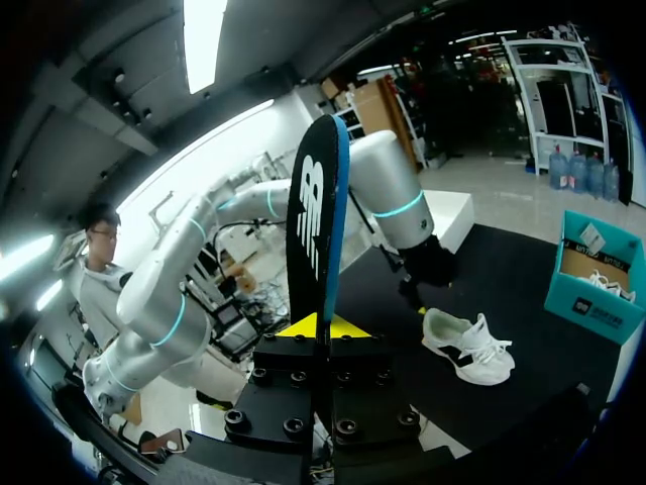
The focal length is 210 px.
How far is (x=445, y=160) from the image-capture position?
10.347 ft

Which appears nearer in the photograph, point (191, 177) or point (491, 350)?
point (491, 350)

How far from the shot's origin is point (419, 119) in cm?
296.5

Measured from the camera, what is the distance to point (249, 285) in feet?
8.903

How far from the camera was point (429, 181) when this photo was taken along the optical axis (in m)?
2.885

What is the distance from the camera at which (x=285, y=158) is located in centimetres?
400.3

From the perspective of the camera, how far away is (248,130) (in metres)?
4.120

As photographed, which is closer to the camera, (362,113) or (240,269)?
(240,269)

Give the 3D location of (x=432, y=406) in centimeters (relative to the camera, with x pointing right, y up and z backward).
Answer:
(26.1, -40.5, -34.1)

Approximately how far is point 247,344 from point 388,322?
1671 mm

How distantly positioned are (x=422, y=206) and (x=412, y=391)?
17.82 inches

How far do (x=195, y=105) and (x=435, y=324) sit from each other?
524.6 centimetres

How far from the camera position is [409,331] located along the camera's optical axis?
0.558 metres

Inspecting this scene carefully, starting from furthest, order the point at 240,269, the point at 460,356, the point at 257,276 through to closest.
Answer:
the point at 257,276 > the point at 240,269 > the point at 460,356

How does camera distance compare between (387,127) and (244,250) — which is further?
(244,250)

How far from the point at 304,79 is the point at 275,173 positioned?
4.112 metres

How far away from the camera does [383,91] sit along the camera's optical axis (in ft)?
8.982

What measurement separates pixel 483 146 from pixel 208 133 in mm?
5523

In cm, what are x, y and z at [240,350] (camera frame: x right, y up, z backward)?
(-80.4, -109.3, -176.4)

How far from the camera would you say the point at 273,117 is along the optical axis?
14.018 ft

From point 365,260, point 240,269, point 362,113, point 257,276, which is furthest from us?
point 362,113

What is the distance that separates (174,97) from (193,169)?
1655 mm

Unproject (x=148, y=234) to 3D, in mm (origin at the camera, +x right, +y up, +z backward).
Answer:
(-3763, 56, -3482)
